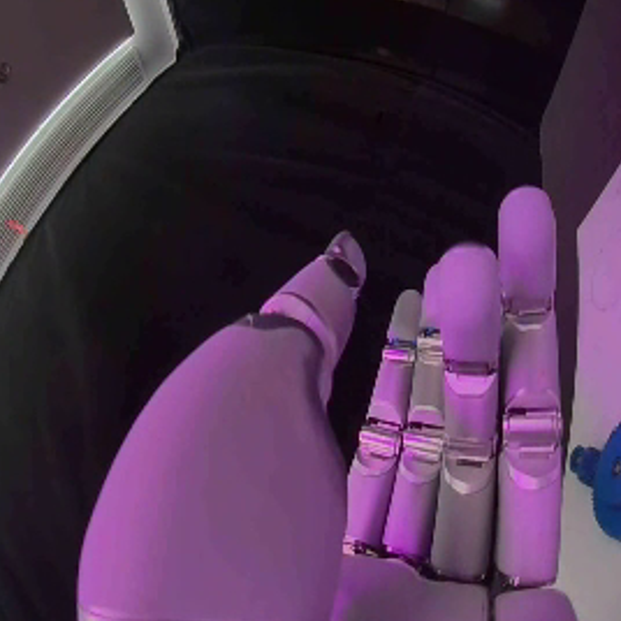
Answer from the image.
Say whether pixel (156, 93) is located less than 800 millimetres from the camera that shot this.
no

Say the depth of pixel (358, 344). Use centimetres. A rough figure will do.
61 centimetres

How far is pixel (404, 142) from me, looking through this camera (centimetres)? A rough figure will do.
84 centimetres

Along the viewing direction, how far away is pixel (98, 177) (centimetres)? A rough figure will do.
104 centimetres

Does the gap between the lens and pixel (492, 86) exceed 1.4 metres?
no

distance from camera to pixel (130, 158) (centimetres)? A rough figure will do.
104 centimetres

